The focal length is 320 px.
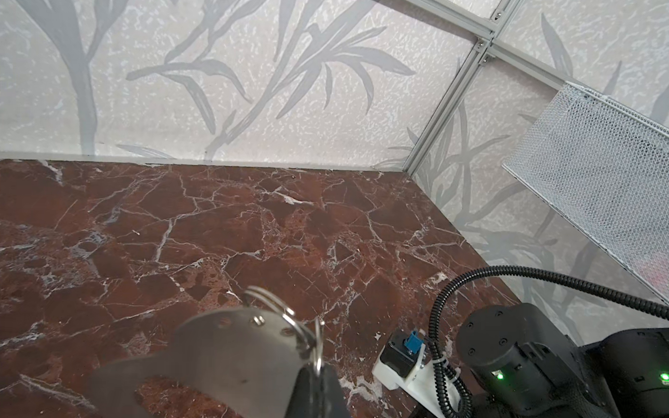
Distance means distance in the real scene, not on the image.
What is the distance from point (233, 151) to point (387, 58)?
395mm

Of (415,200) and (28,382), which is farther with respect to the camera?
(415,200)

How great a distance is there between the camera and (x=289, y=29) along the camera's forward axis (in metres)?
0.575

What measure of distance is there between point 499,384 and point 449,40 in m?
0.730

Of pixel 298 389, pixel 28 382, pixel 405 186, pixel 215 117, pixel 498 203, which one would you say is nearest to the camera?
pixel 298 389

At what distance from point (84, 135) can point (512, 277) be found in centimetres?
90.8

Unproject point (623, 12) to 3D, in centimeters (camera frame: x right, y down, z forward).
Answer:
(53.6, -34.3, 61.9)

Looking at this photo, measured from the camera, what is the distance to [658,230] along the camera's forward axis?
1.887ft

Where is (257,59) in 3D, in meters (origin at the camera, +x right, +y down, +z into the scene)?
(-0.143, -0.259, 0.579)

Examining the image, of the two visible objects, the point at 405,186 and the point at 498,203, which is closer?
the point at 498,203

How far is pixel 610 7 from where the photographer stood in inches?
24.92

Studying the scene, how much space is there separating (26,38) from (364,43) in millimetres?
556

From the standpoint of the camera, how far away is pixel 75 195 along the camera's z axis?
0.448 meters

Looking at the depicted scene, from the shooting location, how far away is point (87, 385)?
1.002 feet

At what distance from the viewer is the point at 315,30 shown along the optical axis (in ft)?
1.964

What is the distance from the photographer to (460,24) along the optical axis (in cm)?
72.2

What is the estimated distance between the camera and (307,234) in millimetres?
591
